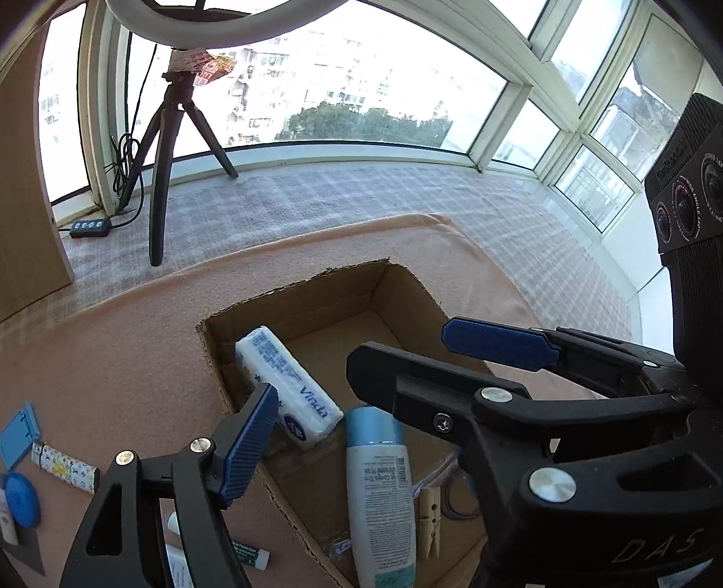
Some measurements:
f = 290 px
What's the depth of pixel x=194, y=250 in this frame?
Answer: 269 millimeters.
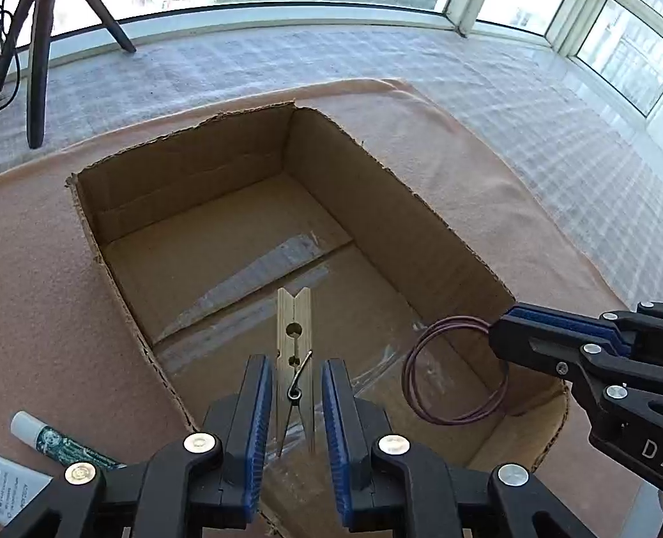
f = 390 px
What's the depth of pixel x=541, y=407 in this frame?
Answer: 200 millimeters.
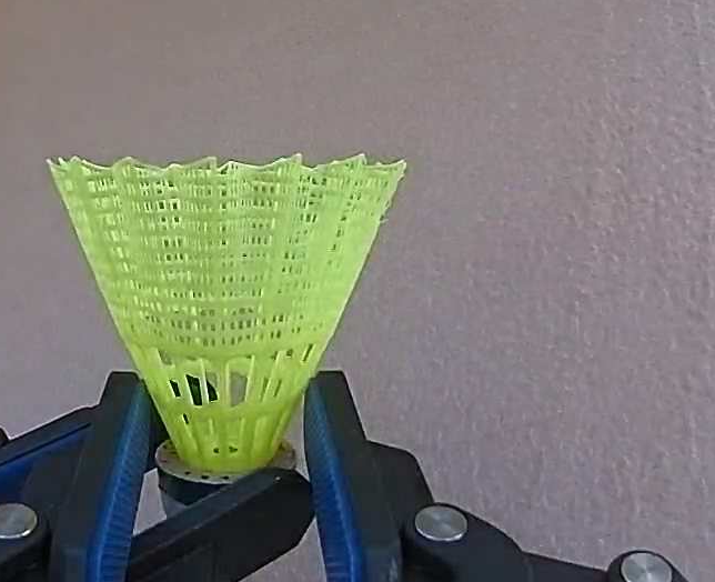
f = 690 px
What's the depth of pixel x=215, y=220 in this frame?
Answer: 99 millimeters.
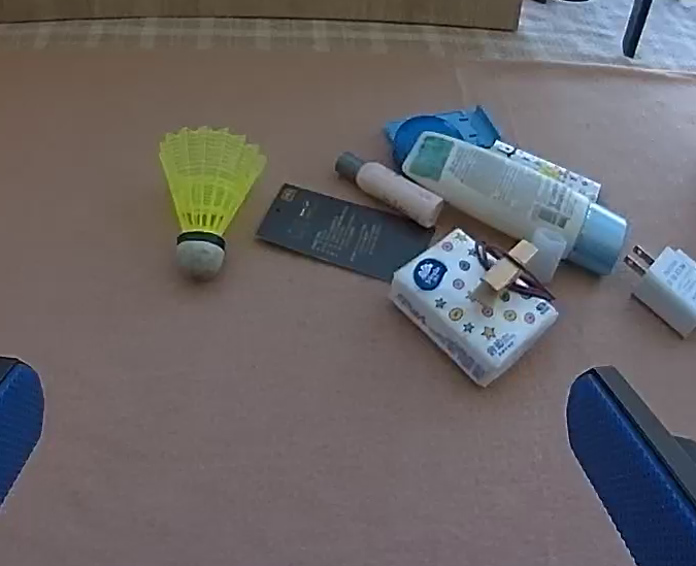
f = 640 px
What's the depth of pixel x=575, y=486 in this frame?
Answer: 298 millimeters.
